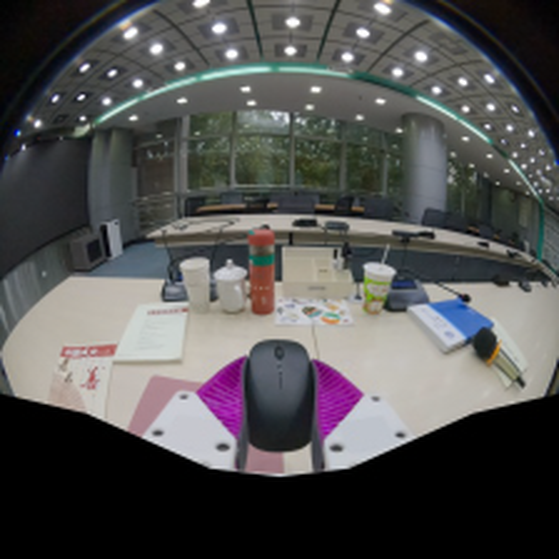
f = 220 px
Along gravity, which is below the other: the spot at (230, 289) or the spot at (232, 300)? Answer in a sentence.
The spot at (232, 300) is lower.
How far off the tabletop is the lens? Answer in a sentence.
It's 330 mm up.
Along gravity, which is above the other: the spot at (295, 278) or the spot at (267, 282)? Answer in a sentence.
The spot at (267, 282) is higher.
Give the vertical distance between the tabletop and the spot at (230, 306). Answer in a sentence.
It's 23 mm up.
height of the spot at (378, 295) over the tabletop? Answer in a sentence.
It's 67 mm up.
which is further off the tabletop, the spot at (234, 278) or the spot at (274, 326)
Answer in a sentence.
The spot at (234, 278) is higher.
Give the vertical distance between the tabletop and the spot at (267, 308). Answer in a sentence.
It's 19 mm up.
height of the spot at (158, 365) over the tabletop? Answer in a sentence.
Its height is 0 mm.
